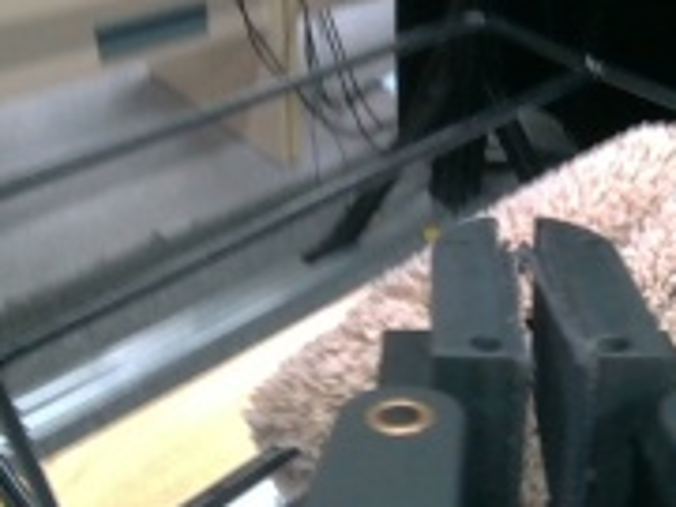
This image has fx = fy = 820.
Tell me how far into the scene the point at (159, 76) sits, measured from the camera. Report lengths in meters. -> 2.133 meters, roughly.
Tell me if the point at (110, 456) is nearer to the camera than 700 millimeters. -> Yes
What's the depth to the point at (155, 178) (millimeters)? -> It's about 1770 millimeters away.
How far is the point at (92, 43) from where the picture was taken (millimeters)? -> About 1422 millimeters from the camera.
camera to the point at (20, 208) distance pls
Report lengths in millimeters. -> Around 1685 millimeters.
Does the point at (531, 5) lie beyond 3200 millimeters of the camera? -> No
